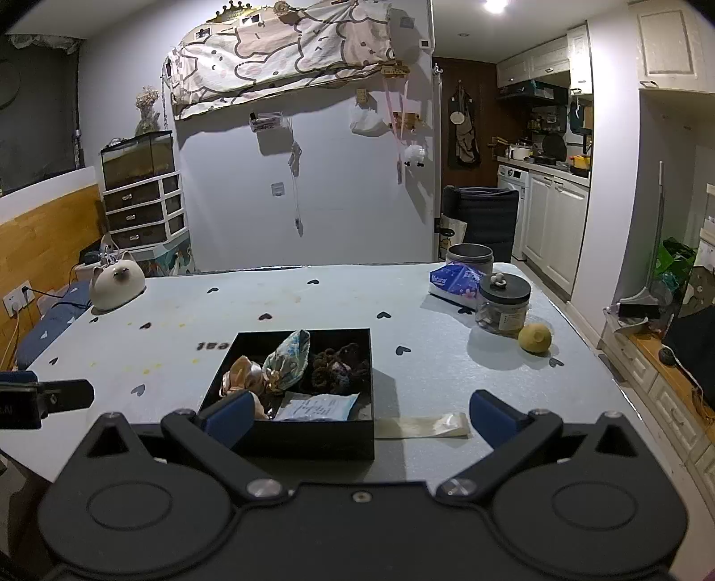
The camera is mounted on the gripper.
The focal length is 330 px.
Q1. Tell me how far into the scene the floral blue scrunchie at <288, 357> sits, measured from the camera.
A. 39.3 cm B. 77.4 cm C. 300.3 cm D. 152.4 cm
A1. A.

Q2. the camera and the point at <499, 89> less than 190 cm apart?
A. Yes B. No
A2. B.

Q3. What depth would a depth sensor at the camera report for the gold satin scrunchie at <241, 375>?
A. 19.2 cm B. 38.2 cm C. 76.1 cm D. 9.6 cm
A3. B.

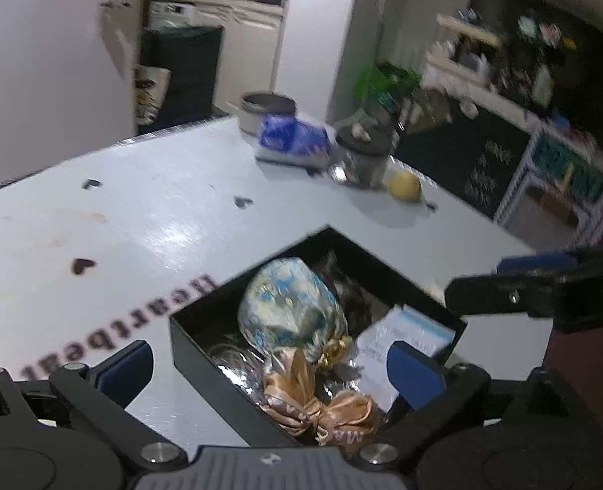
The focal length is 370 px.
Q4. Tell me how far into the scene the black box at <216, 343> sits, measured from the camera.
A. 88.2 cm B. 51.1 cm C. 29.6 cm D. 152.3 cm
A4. C.

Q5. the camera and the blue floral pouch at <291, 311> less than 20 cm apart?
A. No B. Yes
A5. A.

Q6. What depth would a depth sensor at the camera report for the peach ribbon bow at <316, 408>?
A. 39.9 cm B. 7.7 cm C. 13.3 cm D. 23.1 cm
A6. D.

